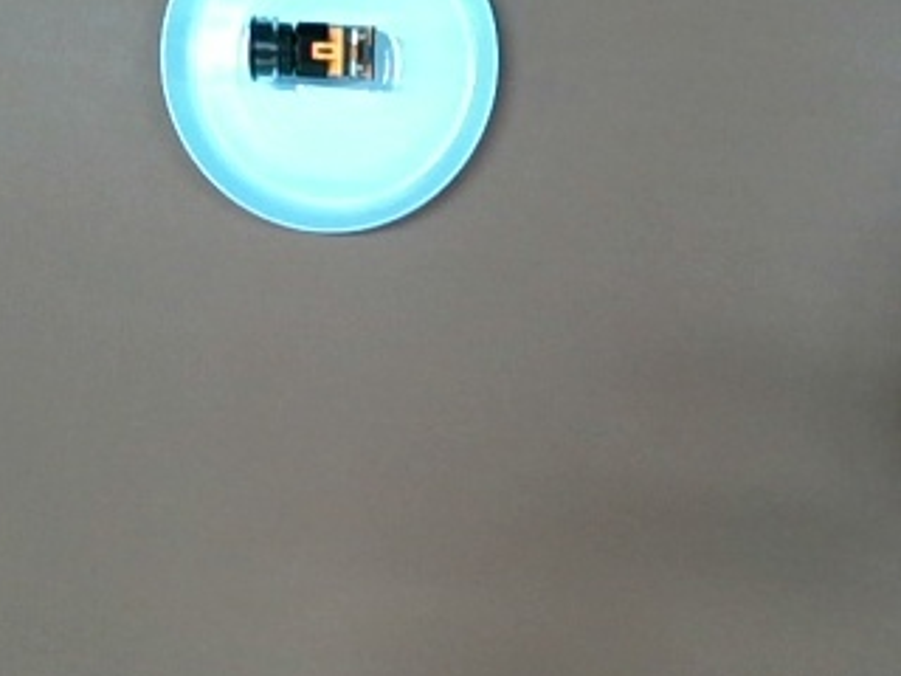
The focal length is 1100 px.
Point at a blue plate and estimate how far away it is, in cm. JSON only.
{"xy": [322, 159], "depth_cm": 61.2}
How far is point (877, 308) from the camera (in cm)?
62.3
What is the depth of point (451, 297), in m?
0.63
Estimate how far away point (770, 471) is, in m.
0.64
